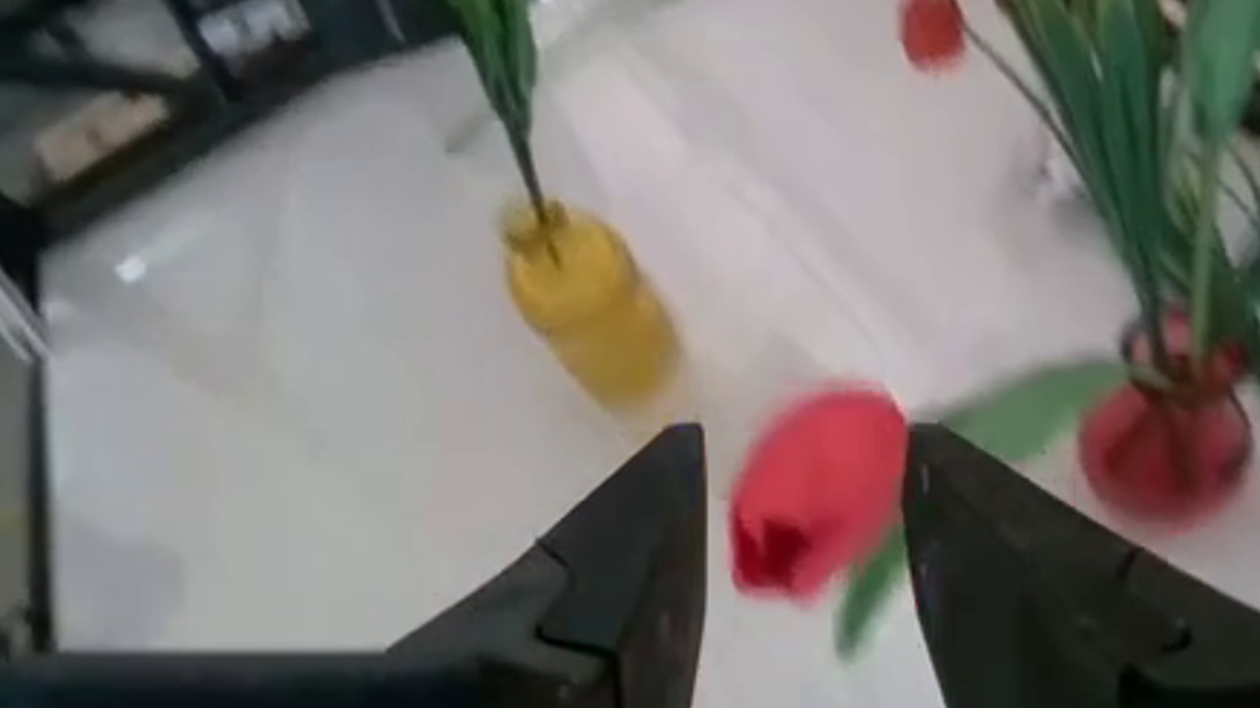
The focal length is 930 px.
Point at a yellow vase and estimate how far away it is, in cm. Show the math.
Pixel: (588, 303)
Opposite edges: (535, 330), (635, 268)
Size in the image = sqrt((635 - 535)^2 + (330 - 268)^2) = 118 px
Actual size ≈ 5.9 cm
Distance from the camera = focal length * actual size / size in the image = 930 * 5.9 / 118 = 46.5 cm
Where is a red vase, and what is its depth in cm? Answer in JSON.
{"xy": [1163, 436], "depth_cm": 37.0}
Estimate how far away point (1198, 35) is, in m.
0.250
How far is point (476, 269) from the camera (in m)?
0.610
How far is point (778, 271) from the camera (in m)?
0.537
